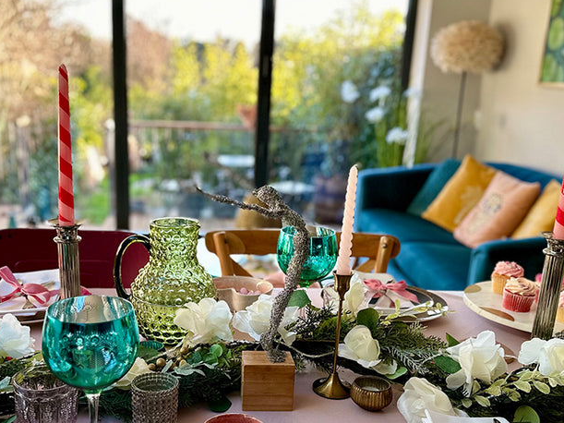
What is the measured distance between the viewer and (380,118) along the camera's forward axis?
15.8ft

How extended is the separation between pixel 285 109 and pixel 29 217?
6.95 feet

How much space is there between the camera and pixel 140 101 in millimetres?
4668

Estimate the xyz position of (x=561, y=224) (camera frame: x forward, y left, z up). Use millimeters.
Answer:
(1020, -426, -23)

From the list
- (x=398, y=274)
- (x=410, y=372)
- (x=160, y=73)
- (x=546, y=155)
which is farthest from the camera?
(x=160, y=73)

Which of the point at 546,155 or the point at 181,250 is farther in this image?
the point at 546,155

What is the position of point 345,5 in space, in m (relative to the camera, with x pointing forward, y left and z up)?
(4.82, -0.45, 1.48)

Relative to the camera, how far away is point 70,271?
0.98 m

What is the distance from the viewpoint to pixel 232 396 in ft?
3.19

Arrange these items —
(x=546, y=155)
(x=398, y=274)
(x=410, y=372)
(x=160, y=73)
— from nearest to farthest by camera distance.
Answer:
(x=410, y=372) < (x=398, y=274) < (x=546, y=155) < (x=160, y=73)

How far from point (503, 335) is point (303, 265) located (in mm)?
504

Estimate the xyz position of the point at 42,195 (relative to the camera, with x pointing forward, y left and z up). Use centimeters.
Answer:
(475, 182, 13)

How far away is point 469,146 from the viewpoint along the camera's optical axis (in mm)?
4938

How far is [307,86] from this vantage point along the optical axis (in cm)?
485

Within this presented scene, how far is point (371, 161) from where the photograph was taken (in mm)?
4976

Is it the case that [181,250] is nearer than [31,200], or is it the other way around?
[181,250]

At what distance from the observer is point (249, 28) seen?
4.72 meters

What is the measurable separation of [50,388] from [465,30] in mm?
4023

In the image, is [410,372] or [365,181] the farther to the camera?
[365,181]

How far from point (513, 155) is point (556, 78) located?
628 millimetres

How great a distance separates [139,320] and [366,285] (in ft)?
1.71

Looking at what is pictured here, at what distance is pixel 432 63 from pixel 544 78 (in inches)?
37.1

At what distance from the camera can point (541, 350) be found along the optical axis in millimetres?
969
